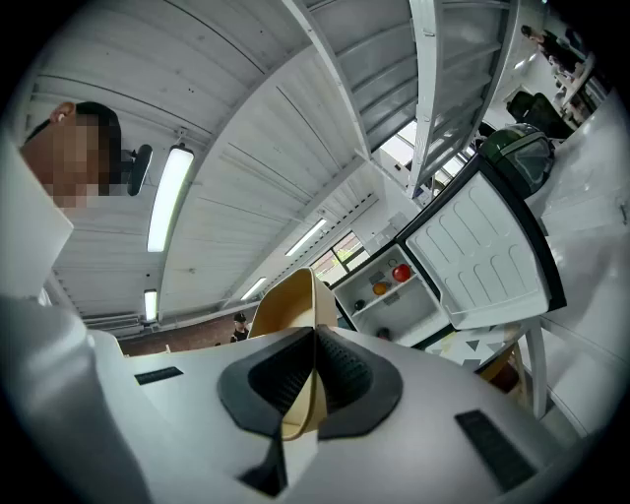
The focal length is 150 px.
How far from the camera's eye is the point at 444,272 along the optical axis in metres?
0.407

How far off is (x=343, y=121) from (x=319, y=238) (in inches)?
124.26

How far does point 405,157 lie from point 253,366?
4810mm

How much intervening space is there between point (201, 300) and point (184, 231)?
265.2cm

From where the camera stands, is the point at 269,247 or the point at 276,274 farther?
the point at 276,274

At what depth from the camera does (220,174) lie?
54.84 inches

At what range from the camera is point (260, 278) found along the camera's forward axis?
3699 millimetres

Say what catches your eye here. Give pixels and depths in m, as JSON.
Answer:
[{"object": "open mini fridge", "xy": [404, 309], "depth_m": 0.714}, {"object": "yellow container", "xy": [286, 303], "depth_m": 0.194}]

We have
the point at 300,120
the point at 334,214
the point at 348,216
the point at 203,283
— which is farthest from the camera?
the point at 348,216

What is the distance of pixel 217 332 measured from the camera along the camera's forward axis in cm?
354.4

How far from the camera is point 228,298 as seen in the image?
3.710 metres

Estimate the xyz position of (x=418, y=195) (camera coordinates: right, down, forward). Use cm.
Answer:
(266.5, -146.3, 325.0)

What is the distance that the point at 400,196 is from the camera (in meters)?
3.481

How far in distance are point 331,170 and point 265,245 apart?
201.8 cm

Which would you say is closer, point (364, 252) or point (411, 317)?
point (411, 317)

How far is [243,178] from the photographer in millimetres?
1612

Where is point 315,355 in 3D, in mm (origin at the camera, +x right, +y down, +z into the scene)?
(0, 80, 101)

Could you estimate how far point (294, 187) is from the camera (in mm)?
2245
